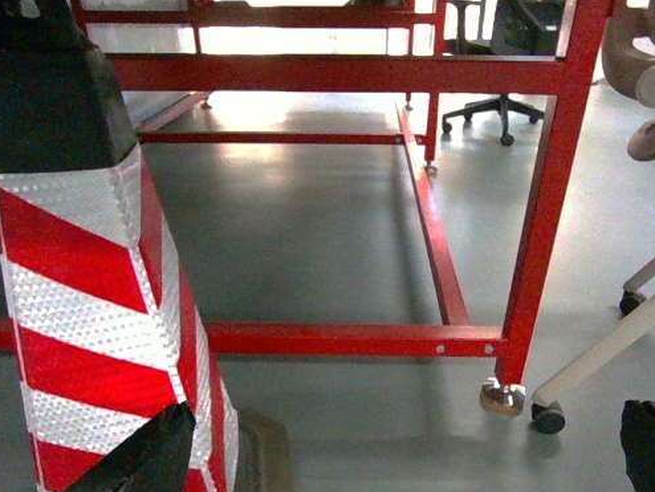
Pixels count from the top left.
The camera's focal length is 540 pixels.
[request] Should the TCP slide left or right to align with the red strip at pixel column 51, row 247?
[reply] left
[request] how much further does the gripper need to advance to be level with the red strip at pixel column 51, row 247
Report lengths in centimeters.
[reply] 33.6 centimeters
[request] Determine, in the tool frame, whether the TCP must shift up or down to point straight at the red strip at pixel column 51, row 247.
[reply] down
